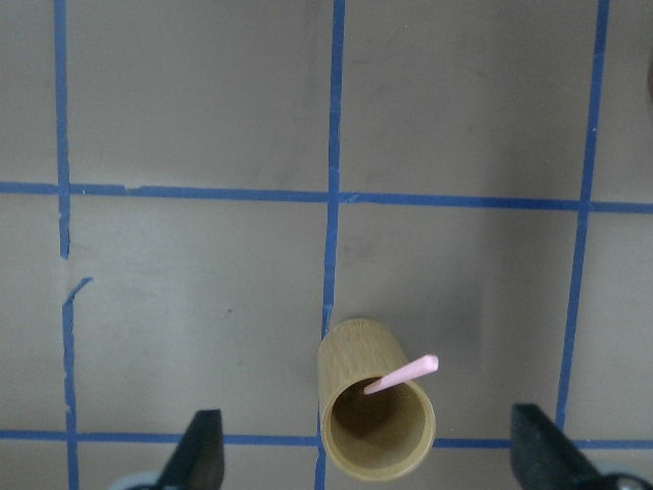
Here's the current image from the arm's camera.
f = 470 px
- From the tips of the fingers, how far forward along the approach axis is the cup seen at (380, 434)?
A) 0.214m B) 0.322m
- A
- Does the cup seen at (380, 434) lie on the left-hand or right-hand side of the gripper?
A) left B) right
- B
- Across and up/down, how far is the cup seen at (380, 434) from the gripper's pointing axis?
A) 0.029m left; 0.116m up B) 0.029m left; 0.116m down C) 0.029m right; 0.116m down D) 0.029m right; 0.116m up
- C
